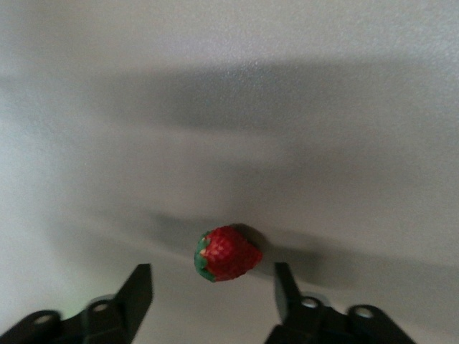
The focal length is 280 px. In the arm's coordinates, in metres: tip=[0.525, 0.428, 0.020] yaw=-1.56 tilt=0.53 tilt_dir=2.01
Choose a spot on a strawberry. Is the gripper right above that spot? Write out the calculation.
Strawberry: at (225, 253)
Spot straight below the gripper: (213, 274)
Offset right in the image: about 0.012 m
Offset up in the image: about 0.022 m
Image right, in the arm's axes = (cos(yaw), sin(yaw)) = (cos(-1.56), sin(-1.56)) = (0.011, -1.000)
Image up, in the arm's axes = (-sin(yaw), cos(yaw)) = (1.000, 0.011)
Move = offset right * image right + offset up * image up = 0.012 * (0.011, -1.000) + 0.022 * (1.000, 0.011) = (0.022, -0.012) m
New position = tip + move = (0.525, 0.428) + (0.022, -0.012) = (0.547, 0.416) m
Distance to move = sqrt(0.022^2 + (-0.012)^2) = 0.025 m
Lined up (within 0.02 m)? 0.025 >= 0.02, so no
